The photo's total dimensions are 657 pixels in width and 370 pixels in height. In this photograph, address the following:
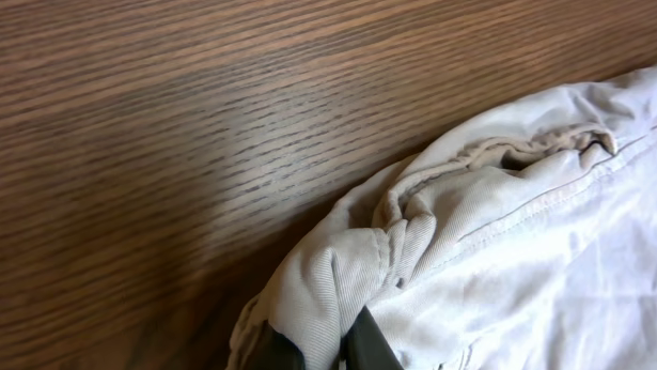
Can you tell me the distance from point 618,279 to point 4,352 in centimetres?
30.5

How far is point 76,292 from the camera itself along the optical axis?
0.133 metres

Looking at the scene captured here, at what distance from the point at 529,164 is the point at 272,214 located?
147mm

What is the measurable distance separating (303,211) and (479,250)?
0.091 metres

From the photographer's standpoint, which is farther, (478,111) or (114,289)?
(478,111)

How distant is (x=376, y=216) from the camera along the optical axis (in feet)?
0.533

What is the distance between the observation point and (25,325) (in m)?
0.128

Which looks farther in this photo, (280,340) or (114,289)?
(114,289)

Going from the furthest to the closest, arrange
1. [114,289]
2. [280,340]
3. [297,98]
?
[297,98], [114,289], [280,340]

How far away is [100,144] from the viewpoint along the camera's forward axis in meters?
0.137

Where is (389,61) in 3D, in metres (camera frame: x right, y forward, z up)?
(0.031, 0.176, 0.062)

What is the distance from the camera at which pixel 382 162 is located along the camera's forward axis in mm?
174

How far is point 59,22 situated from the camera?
0.439ft

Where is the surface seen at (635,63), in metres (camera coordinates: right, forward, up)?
(0.205, 0.231, 0.081)

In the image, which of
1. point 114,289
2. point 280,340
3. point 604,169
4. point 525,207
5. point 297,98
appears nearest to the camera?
point 280,340

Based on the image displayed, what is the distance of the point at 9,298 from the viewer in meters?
0.127

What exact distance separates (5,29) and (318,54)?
121 millimetres

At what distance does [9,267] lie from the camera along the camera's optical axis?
0.127 meters

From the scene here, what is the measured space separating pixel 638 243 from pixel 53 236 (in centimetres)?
31.0

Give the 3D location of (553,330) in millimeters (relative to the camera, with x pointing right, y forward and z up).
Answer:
(128, 194, -83)

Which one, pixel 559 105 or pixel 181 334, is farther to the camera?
pixel 559 105

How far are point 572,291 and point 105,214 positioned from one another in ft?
0.801

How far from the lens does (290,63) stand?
16.1 cm
